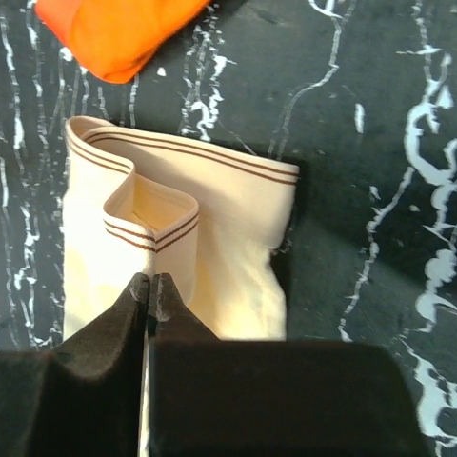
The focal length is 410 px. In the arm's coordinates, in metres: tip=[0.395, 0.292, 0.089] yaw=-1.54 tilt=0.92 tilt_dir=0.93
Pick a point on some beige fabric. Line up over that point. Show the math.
Beige fabric: pixel (178, 204)
Where the gripper would land: (252, 236)
Gap right in the image ≈ -0.040 m
Gap up in the image ≈ 0.009 m
Image right, in the arm's axes = (cos(yaw), sin(yaw)) = (cos(-1.54), sin(-1.54)) = (0.031, -1.000)
Image up, in the arm's axes = (-sin(yaw), cos(yaw)) = (1.000, 0.031)
Move = gap right × image right + gap up × image up = -0.040 × (0.031, -1.000) + 0.009 × (1.000, 0.031) = (0.008, 0.040) m
Goal = tip + move = (0.395, 0.292) + (0.008, 0.040) = (0.403, 0.332) m
Distance to move = √(0.008² + 0.040²) = 0.041 m
Lined up before moving (within 0.02 m)? 0.041 ≥ 0.02, so no
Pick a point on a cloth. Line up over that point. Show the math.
Cloth: pixel (113, 32)
Where the gripper would land: (252, 236)
Gap right in the image ≈ -0.074 m
Gap up in the image ≈ 0.090 m
Image right, in the arm's axes = (cos(yaw), sin(yaw)) = (cos(-1.54), sin(-1.54)) = (0.031, -1.000)
Image up, in the arm's axes = (-sin(yaw), cos(yaw)) = (1.000, 0.031)
Move = gap right × image right + gap up × image up = -0.074 × (0.031, -1.000) + 0.090 × (1.000, 0.031) = (0.088, 0.077) m
Goal = tip + move = (0.395, 0.292) + (0.088, 0.077) = (0.483, 0.369) m
Distance to move = √(0.088² + 0.077²) = 0.117 m
Lined up before moving (within 0.02 m)? 0.117 ≥ 0.02, so no
